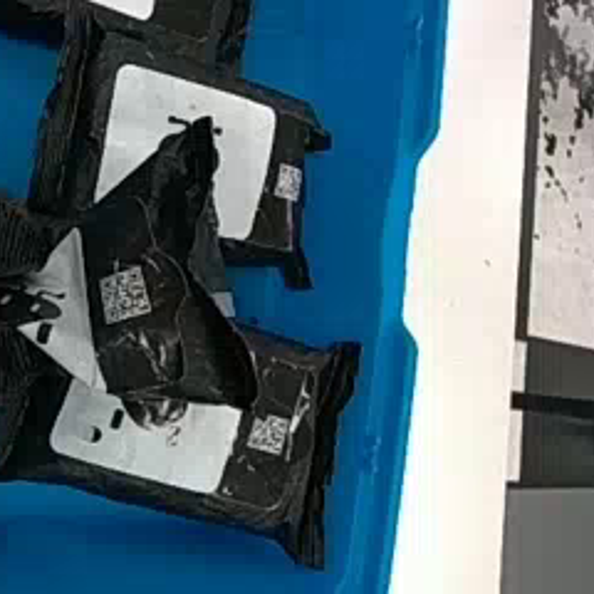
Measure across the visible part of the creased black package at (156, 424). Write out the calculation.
Physical size ≈ 12.1 cm
Opposite edges: (18, 400), (332, 455)
Size in the image = √((332 - 18)² + (455 - 400)²) = 319 px
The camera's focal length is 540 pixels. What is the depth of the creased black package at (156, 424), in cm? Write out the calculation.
Distance from the camera = focal length × physical size / size in the image = 540 × 12.1 / 319 = 20.5 cm
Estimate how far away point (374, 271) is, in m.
0.221
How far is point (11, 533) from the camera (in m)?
0.200
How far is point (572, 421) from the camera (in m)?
1.703
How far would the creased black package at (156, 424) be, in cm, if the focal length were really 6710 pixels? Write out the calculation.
Distance from the camera = focal length × physical size / size in the image = 6710 × 12.1 / 319 = 254.5 cm
